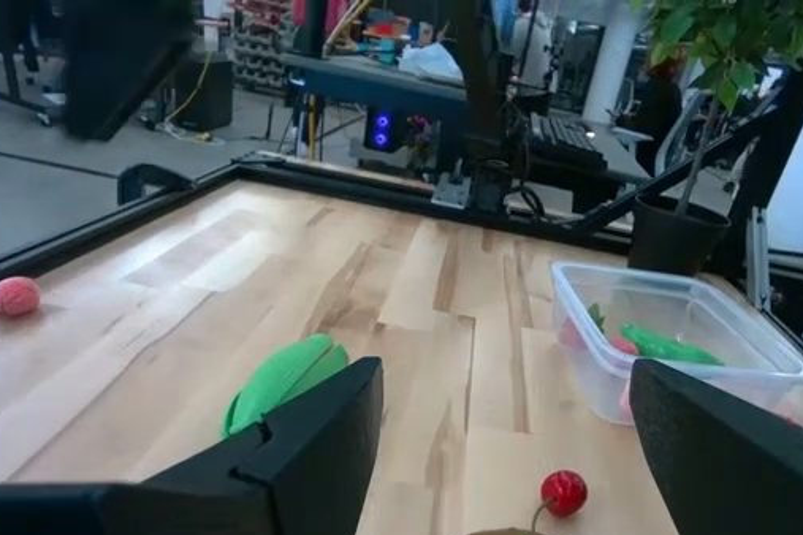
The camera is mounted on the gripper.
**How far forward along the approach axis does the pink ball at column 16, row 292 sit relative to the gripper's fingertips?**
About 24.1 centimetres

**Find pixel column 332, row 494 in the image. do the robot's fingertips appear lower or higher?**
Higher

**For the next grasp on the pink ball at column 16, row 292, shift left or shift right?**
Left

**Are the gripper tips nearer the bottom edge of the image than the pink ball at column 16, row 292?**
Yes

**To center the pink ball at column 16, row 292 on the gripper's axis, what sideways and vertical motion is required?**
Left: 32.8 centimetres, down: 6.9 centimetres

